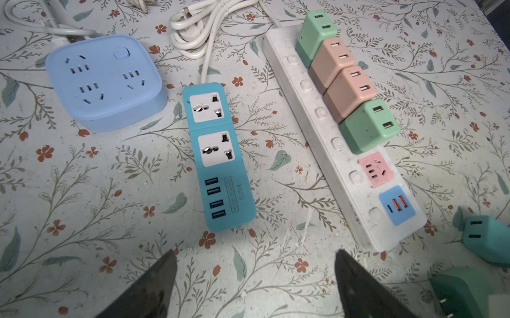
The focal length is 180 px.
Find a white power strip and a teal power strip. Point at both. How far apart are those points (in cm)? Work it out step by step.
White power strip: pixel (376, 233), depth ≈ 18.8 cm
Teal power strip: pixel (227, 197), depth ≈ 17.8 cm
Difference across the image ≈ 15.9 cm
Depth difference = 18.8 − 17.8 = 1.0 cm
Distance = √(difference across the image² + depth difference²) = √(15.9² + 1.0²) = 15.9 cm
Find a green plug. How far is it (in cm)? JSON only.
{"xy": [317, 29], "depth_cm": 20.7}
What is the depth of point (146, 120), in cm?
22.3
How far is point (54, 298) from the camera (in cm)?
15.8
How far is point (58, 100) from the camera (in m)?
0.21
